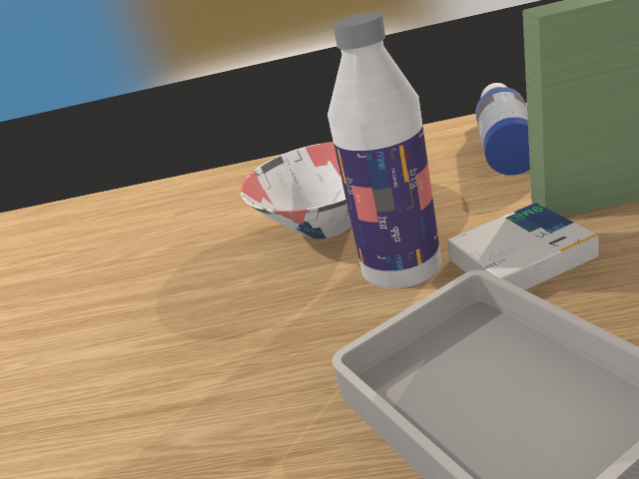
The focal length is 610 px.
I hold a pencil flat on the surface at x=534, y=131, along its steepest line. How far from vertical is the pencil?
About 0 degrees.
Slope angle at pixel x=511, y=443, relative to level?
About 0 degrees.
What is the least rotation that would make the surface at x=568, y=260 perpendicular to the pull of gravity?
About 90 degrees.
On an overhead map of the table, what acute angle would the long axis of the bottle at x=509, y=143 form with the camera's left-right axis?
About 82 degrees.
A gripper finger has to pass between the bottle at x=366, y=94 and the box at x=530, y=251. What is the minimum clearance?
About 0.6 centimetres.
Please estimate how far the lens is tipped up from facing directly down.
About 60 degrees.
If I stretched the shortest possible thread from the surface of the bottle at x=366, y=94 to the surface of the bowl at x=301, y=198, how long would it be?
About 0.6 centimetres.
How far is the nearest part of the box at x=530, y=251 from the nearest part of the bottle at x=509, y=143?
About 8.4 centimetres.
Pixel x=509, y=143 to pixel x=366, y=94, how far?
About 20.3 centimetres.
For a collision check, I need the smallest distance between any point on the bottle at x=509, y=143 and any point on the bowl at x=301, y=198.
About 8.7 centimetres.
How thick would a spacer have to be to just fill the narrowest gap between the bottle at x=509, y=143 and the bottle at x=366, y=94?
About 11.2 centimetres.
